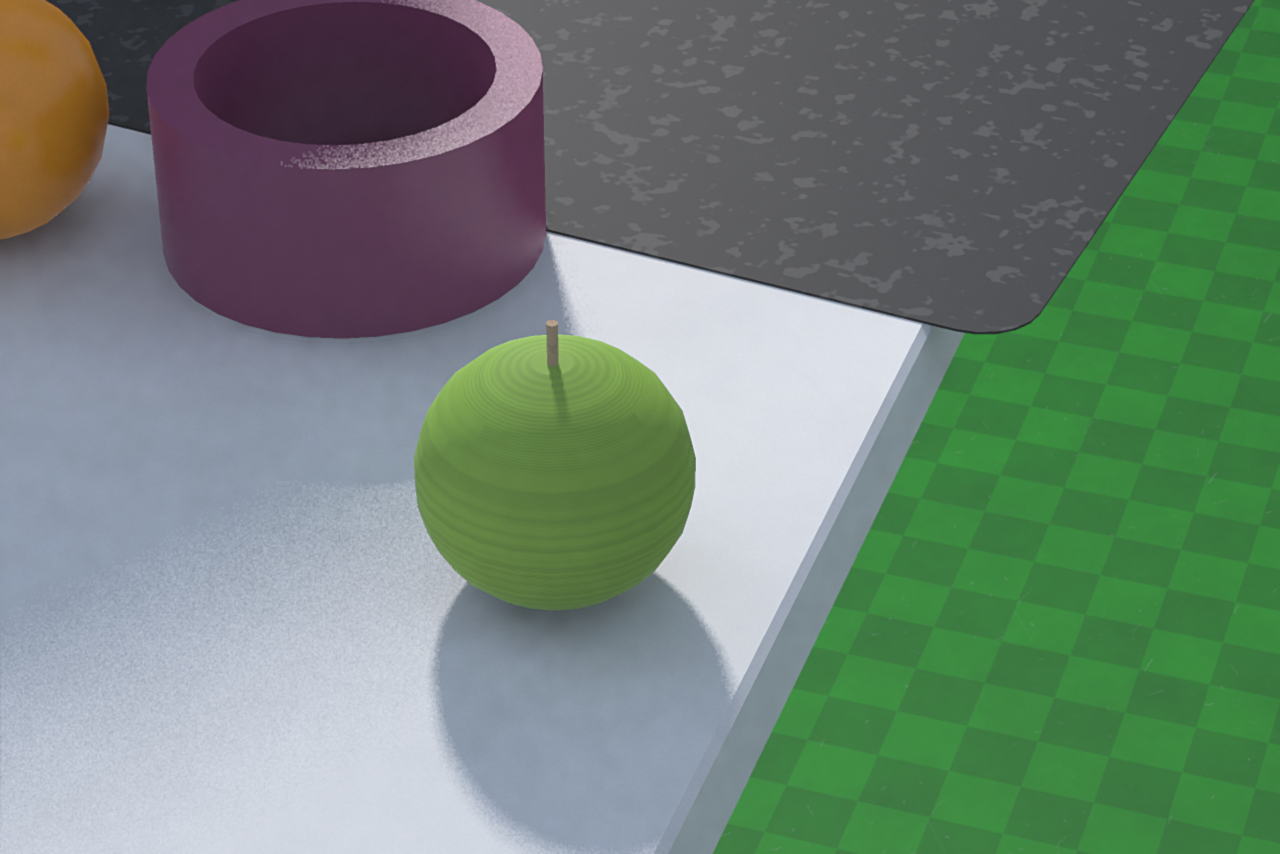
The distance from the camera to the point at <754, 46> is 36.0 inches.
The distance from the camera to the point at <1275, 574> is 81.1 inches.
The distance from the camera to the point at <646, 241> is 32.5 inches.
The distance from the camera to the point at <1005, 23> is 36.4 inches.
The distance from the camera to the point at <783, 424> is 29.8 inches.
The distance from the camera to the point at <506, 538> is 26.2 inches.
